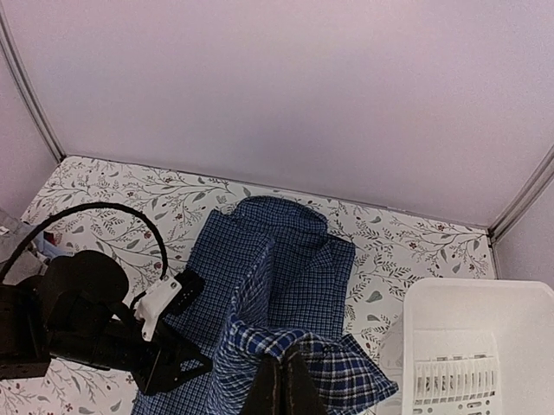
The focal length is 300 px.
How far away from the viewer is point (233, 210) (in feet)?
1.904

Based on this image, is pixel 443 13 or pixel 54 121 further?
pixel 54 121

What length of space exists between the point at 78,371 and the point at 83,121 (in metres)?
0.552

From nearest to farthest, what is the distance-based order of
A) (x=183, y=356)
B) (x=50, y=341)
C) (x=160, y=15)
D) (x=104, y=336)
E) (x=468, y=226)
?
1. (x=50, y=341)
2. (x=104, y=336)
3. (x=183, y=356)
4. (x=160, y=15)
5. (x=468, y=226)

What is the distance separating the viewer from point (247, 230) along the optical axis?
528mm

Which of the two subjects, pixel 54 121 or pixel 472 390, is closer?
pixel 472 390

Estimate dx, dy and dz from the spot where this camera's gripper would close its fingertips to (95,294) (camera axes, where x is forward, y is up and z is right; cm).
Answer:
(10.1, -1.7, -14.5)

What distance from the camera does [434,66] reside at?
36.4 cm

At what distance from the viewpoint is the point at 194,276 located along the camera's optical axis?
310 millimetres

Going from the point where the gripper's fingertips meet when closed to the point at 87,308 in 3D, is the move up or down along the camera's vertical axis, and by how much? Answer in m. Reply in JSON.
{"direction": "down", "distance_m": 0.030}

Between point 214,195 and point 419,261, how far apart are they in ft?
1.420

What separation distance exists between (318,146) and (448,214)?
33.5 cm

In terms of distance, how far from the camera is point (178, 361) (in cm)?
27.9

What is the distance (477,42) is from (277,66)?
0.311 meters

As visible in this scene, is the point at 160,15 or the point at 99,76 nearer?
the point at 160,15

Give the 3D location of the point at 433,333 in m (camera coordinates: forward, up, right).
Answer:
(0.406, -0.208, 0.252)

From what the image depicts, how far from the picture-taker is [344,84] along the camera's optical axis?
42.6 cm

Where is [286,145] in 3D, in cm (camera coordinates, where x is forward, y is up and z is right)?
(54.4, 11.3, 1.6)

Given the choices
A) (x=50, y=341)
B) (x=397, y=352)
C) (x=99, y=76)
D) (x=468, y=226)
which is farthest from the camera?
(x=468, y=226)

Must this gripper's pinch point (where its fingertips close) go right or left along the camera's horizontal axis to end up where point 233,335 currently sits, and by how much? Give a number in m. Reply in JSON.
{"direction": "left", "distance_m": 0.018}

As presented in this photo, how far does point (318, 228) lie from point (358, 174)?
5.27 inches

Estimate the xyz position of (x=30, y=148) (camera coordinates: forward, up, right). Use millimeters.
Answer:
(592, 156, -670)

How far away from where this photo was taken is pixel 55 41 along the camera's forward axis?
423 millimetres

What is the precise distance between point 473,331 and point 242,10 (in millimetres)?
634

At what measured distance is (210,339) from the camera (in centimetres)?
40.1

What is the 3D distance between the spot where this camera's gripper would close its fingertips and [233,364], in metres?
0.022

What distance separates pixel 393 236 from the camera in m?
0.552
